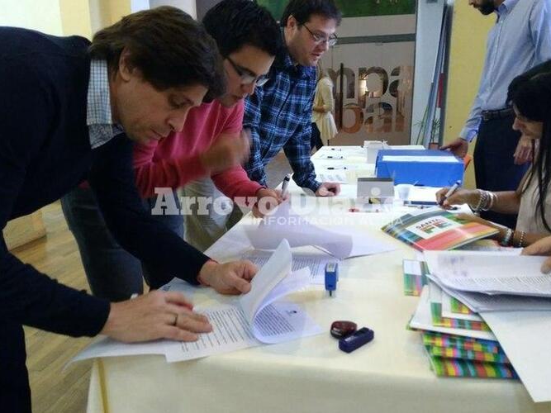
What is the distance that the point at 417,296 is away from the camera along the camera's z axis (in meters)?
0.90

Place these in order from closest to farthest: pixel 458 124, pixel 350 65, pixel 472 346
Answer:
pixel 472 346, pixel 458 124, pixel 350 65

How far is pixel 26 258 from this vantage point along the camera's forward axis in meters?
3.17

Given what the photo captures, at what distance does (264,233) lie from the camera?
47.3 inches

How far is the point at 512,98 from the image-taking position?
55.6 inches

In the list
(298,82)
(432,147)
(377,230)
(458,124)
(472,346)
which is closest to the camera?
(472,346)

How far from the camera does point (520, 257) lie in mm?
943

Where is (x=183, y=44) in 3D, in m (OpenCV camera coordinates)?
(-0.15, -0.26, 0.72)

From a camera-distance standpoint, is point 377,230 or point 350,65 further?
point 350,65

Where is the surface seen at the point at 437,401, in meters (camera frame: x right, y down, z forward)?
(0.23, 0.28, 0.63)

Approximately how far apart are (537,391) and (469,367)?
9cm

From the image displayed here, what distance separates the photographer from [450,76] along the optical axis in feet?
13.3

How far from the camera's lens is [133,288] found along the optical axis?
1.54 metres

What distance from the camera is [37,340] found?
2.11m

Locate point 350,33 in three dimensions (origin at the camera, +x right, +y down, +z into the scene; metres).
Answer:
(1.01, -2.33, 5.96)

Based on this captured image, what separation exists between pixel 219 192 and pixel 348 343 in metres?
1.41

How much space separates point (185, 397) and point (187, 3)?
4860 millimetres

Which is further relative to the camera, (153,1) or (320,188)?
(153,1)

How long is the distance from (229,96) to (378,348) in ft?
2.74

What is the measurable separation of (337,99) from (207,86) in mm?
5689

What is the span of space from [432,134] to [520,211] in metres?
3.36

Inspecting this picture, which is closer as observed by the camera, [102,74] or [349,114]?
[102,74]

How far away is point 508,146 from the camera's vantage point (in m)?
2.08
